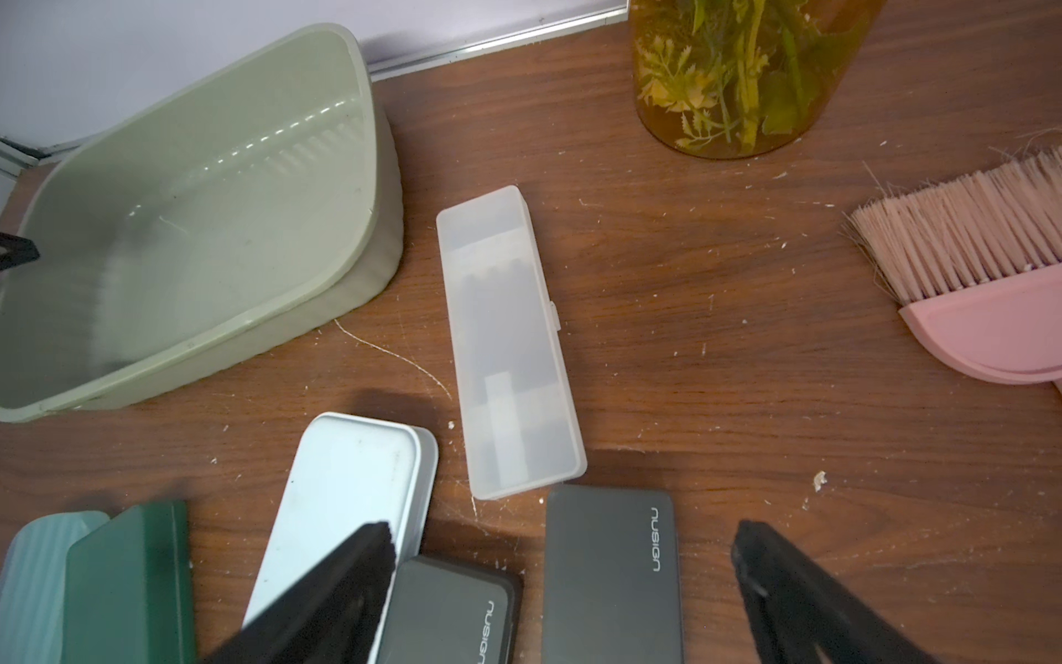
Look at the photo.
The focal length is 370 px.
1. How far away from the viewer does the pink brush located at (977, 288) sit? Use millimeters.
203 millimeters
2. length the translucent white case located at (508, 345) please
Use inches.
7.7 inches
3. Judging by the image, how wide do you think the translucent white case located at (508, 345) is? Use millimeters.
72 millimeters
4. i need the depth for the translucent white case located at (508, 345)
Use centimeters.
24.6 centimeters
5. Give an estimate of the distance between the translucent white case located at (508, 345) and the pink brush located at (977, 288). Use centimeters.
26.6 centimeters
